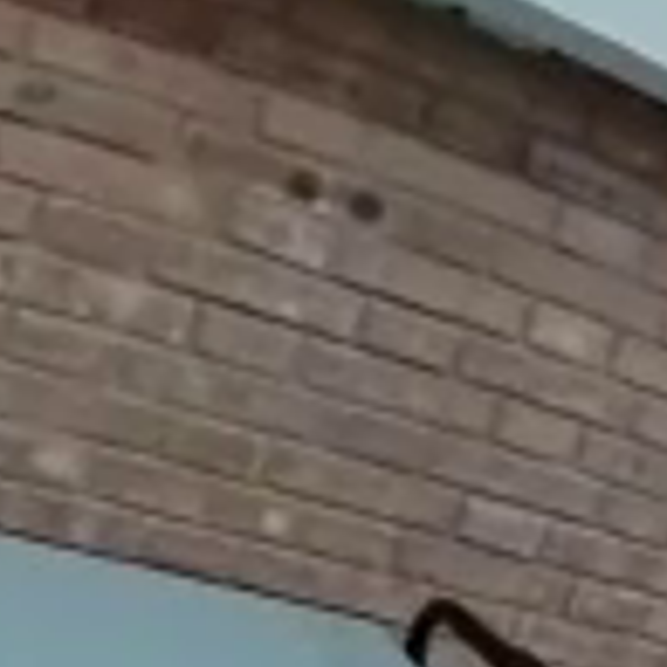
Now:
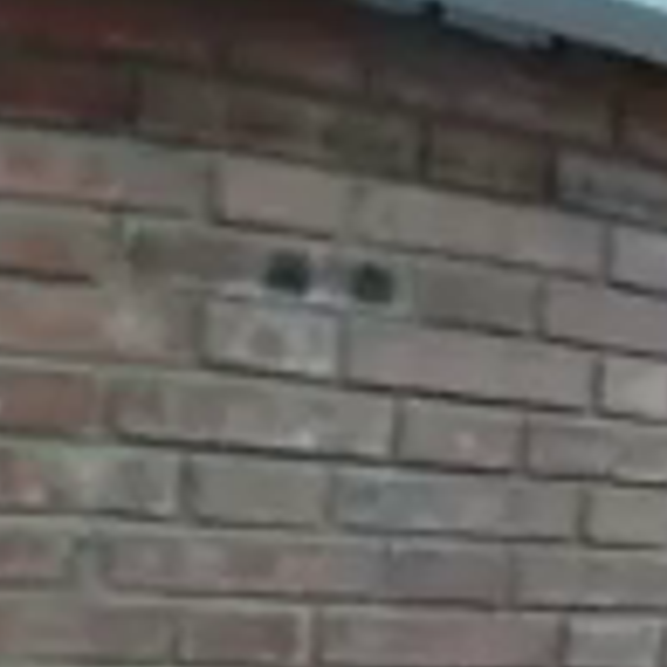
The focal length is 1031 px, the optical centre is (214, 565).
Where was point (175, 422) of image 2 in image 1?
[196, 278]
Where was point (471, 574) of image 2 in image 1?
[398, 443]
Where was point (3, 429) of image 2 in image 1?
[69, 255]
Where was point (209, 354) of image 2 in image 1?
[232, 233]
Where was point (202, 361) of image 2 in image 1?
[225, 236]
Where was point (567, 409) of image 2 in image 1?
[500, 336]
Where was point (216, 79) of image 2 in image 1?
[279, 30]
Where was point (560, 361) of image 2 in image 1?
[502, 298]
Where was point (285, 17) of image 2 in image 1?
out of view
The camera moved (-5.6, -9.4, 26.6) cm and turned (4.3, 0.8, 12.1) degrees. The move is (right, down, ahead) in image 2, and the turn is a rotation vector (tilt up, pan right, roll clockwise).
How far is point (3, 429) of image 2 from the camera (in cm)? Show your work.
In image 1: (69, 255)
Lens distortion: too large to triangulate
Depth ≈ 74.7 cm
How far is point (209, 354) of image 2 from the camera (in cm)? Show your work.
In image 1: (232, 233)
Lens distortion: too large to triangulate
Depth ≈ 77.4 cm
